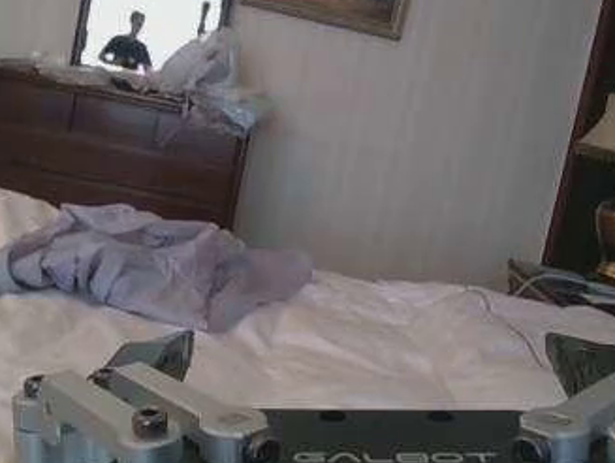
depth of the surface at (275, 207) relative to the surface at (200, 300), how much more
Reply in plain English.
2.5 m more distance.
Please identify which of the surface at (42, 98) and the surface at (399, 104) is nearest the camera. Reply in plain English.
The surface at (42, 98) sits closer.
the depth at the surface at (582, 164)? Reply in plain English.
I'd say 3.5 m.
